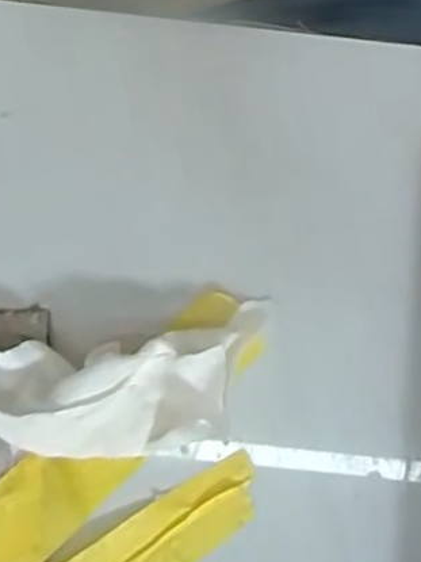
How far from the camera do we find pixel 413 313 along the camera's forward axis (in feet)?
0.62

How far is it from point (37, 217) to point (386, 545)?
111 mm

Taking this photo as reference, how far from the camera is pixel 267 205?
0.19m

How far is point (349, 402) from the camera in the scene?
0.19m

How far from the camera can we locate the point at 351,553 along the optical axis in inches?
7.42

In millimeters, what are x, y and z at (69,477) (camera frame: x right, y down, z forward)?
(-31, 42, 189)

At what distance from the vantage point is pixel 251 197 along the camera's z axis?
189 mm

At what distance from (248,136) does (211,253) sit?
0.098 ft

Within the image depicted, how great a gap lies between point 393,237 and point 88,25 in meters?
0.09

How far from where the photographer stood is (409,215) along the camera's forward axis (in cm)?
18.7

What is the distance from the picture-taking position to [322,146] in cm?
18.6

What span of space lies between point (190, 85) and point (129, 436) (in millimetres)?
83

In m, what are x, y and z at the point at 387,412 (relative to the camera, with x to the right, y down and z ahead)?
(0.042, 0.030, 0.189)

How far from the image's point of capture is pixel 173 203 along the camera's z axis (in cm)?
19.1

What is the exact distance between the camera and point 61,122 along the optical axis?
191 millimetres

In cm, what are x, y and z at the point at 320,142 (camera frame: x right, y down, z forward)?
(2.7, -3.4, 18.6)

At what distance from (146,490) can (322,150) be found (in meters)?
0.09

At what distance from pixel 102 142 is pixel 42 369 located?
54 mm
